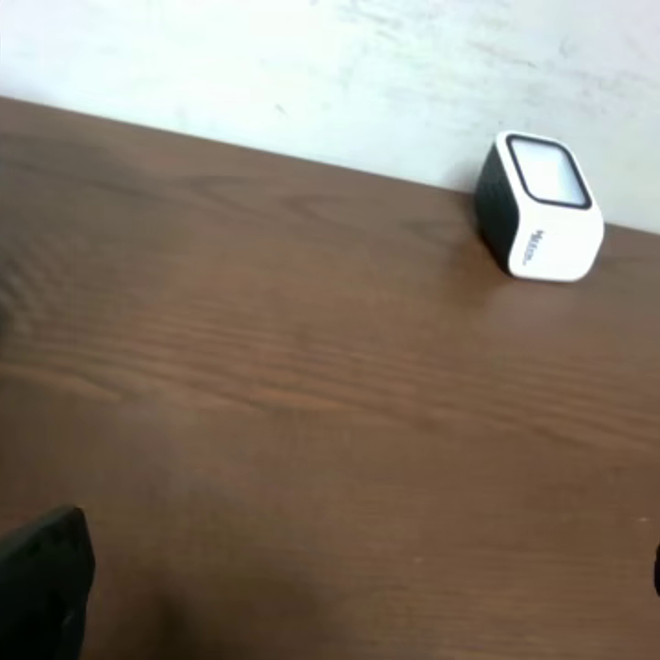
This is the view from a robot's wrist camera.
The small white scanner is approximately 10.7 cm in width.
